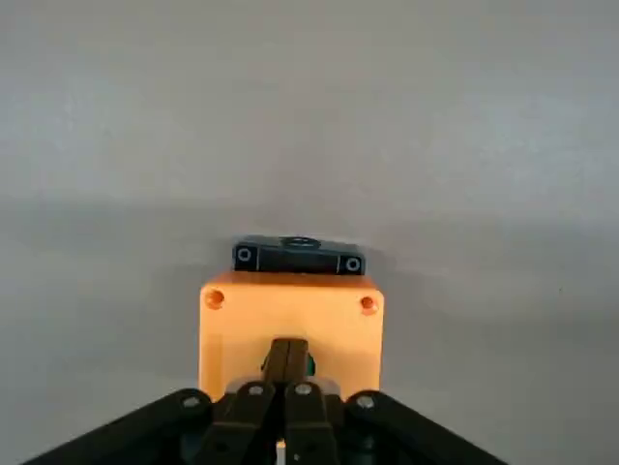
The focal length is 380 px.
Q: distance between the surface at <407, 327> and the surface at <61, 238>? about 21.8 cm
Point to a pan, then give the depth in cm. This photo doesn't show any pan.
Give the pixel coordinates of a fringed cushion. There isn't a fringed cushion in this view.
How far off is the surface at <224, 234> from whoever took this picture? about 22.5 cm
